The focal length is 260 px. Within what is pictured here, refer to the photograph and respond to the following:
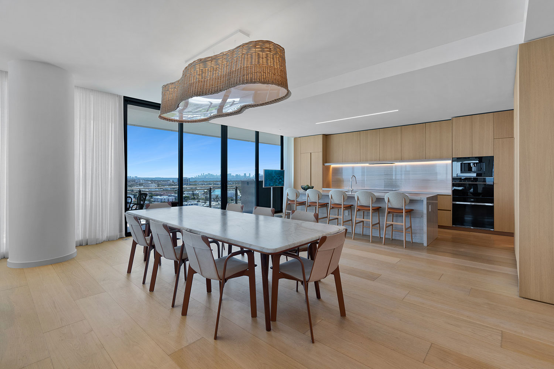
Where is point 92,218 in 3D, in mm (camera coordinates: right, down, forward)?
(-3301, 610, 4559)

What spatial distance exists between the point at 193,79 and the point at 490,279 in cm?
402

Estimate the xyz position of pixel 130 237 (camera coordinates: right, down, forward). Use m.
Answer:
(-2.89, 1.05, 5.05)

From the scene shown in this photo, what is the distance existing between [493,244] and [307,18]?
196 inches

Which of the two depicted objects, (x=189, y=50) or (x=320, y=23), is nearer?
(x=320, y=23)

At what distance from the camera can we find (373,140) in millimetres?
7227

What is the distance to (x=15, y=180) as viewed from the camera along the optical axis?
11.2 ft

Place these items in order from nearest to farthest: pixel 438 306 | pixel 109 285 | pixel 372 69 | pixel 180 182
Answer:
1. pixel 438 306
2. pixel 109 285
3. pixel 372 69
4. pixel 180 182

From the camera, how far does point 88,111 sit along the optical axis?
448 cm

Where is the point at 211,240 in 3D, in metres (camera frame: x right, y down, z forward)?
(-1.02, 0.87, 3.96)

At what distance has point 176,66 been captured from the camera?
3.57 m

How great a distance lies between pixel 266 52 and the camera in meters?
2.14

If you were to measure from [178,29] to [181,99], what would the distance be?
0.80 meters

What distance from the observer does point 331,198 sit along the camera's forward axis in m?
5.57

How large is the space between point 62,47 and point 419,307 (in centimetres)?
485

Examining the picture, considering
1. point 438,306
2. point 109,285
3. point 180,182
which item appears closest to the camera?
point 438,306

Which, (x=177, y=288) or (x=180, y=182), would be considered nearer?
(x=177, y=288)

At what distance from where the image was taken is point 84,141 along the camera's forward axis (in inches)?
175

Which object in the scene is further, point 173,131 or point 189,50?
point 173,131

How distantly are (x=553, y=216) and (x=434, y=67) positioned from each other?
2.02 metres

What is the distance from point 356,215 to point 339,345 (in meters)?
3.90

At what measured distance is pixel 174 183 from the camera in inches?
226

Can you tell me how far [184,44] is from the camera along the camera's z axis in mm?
2996
